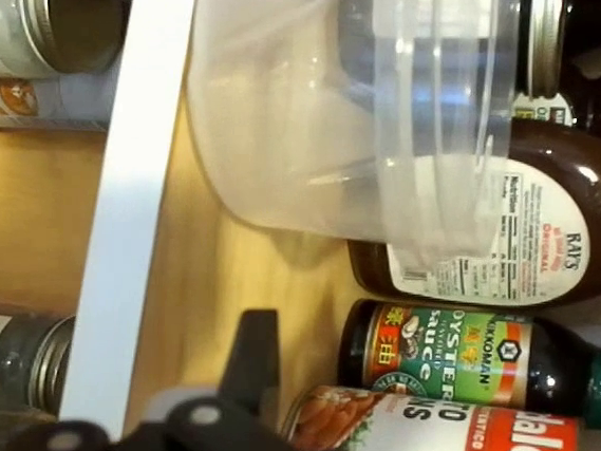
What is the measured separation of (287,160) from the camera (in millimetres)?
208

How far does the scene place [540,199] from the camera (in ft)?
1.030

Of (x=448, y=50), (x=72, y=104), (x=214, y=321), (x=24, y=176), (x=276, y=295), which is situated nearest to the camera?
(x=448, y=50)

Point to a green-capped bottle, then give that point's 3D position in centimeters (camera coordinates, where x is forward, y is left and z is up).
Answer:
[459,359], at (34.4, -7.2, -6.1)

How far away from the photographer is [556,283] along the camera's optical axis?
1.094 feet

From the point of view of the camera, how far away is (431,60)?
18.9 cm

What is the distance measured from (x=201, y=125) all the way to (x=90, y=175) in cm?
34.9

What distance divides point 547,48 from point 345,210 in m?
0.141

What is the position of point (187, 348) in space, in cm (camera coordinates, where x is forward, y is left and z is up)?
(22.0, 3.2, -3.5)

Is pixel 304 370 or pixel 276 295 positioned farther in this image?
pixel 304 370

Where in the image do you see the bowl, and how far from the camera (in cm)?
[303,67], 19.8 cm

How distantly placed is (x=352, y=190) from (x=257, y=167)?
0.026 m

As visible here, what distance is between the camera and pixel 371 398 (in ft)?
1.042

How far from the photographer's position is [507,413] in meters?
0.301

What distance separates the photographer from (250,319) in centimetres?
14.8

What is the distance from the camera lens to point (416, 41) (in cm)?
18.9

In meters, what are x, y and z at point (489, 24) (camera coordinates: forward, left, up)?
(0.191, -0.047, 0.050)

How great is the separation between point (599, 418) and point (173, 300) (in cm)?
21.8

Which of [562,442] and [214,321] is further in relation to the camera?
[562,442]
